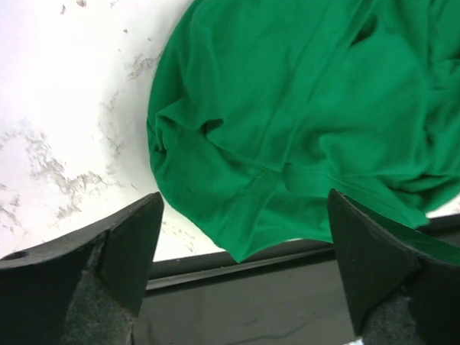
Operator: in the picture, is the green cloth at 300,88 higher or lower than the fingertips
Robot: Higher
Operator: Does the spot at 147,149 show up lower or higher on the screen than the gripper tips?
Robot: Higher
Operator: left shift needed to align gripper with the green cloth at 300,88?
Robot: No
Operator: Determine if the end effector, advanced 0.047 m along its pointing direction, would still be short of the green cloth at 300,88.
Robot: Yes
